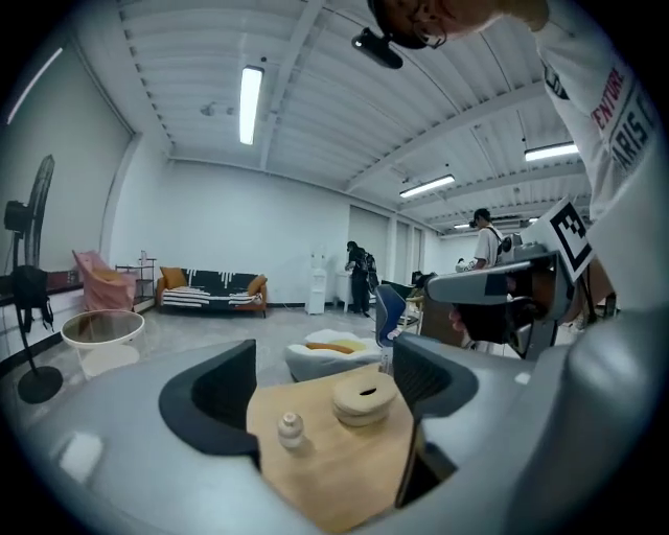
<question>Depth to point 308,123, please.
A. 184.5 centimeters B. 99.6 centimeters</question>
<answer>A</answer>
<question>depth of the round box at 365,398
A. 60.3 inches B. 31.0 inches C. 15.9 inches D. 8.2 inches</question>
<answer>C</answer>
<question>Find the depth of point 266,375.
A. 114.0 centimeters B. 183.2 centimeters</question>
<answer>A</answer>
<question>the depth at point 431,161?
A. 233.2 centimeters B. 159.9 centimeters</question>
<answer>A</answer>
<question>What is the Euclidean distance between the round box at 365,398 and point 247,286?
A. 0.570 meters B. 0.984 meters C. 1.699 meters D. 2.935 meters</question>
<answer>D</answer>
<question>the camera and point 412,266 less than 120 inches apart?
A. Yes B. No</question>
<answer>B</answer>
